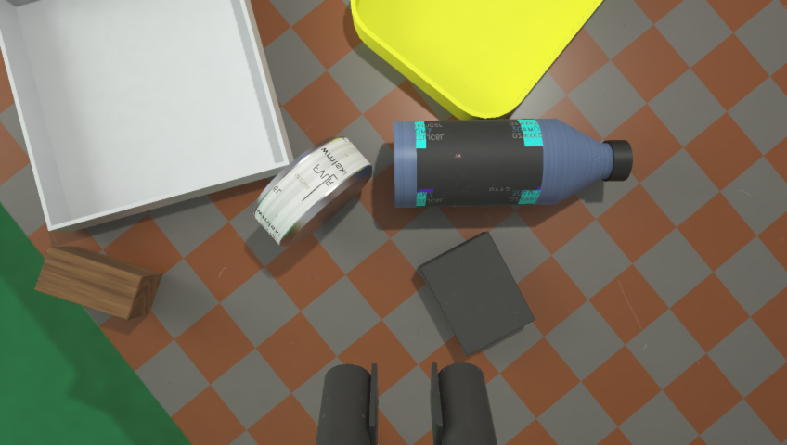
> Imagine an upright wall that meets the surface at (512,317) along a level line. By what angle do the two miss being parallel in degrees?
approx. 90 deg
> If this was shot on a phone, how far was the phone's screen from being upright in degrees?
approx. 88 deg
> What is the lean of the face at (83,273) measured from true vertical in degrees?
approx. 90 deg
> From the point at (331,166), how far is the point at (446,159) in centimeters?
approx. 7.7 cm
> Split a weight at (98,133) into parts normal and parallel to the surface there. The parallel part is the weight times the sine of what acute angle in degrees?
approx. 0 deg
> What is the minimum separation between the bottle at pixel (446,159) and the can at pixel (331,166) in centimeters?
approx. 1.5 cm
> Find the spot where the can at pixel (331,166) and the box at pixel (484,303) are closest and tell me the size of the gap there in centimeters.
approx. 7.3 cm
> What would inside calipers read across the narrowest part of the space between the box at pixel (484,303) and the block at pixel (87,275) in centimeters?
approx. 20.0 cm
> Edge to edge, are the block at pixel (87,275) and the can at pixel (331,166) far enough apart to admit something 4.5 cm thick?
yes
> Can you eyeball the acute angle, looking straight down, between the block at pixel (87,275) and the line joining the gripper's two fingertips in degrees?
approx. 19 deg
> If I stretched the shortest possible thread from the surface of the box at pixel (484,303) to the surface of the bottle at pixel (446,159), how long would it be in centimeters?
approx. 1.9 cm
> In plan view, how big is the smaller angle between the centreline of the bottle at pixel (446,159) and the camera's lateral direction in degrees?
approx. 1 deg
